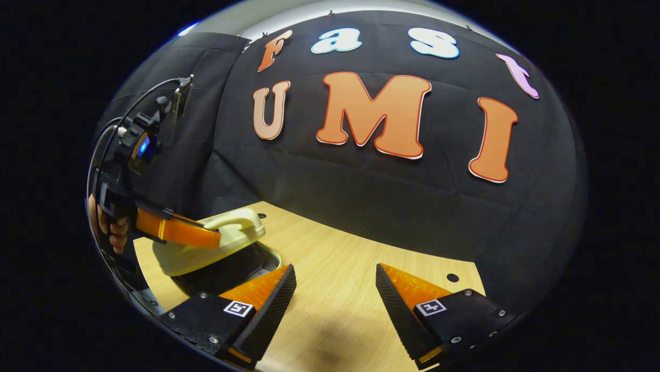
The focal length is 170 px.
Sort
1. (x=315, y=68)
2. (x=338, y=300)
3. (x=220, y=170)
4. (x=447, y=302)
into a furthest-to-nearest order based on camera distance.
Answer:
(x=220, y=170) > (x=315, y=68) > (x=338, y=300) > (x=447, y=302)

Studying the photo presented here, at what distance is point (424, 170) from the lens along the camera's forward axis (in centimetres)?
43.8

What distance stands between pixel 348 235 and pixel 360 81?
0.624 m

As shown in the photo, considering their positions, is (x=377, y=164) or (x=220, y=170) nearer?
(x=377, y=164)

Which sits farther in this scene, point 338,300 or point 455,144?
point 455,144

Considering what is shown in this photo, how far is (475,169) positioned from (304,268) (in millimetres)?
595

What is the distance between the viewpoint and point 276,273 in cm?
12.3

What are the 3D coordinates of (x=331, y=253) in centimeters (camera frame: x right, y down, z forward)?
(0.3, 24.7, 51.3)

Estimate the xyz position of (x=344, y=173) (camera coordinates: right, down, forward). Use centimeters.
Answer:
(4.9, -4.7, 56.8)

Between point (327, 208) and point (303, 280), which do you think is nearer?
point (303, 280)

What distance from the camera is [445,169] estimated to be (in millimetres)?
404

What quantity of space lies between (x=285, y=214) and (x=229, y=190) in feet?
1.364

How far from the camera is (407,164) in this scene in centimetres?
45.8

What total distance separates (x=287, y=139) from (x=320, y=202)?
0.312m

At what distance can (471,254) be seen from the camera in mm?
409

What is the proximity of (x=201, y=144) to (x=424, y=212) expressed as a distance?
3.795 feet

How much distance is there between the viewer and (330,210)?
65.0cm

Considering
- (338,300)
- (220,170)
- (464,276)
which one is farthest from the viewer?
(220,170)

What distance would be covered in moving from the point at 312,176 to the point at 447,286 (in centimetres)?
64.5

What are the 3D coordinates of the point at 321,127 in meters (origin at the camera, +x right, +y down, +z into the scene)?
(-0.031, -0.228, 0.555)

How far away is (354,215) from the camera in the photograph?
606mm

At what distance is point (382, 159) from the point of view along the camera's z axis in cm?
48.9

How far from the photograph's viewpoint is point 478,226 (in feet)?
1.255
